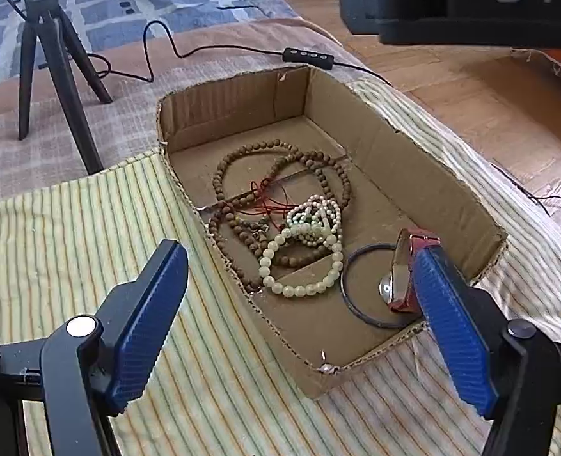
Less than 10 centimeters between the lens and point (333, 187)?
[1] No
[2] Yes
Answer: 1
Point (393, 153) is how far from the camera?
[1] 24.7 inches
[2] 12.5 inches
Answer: 2
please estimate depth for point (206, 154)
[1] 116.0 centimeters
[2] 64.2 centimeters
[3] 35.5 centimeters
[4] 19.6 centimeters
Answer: 3
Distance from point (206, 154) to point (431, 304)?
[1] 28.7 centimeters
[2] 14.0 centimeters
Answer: 1
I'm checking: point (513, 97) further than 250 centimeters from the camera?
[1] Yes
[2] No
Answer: 2
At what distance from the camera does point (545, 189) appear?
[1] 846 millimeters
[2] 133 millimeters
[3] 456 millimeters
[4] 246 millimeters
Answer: 1
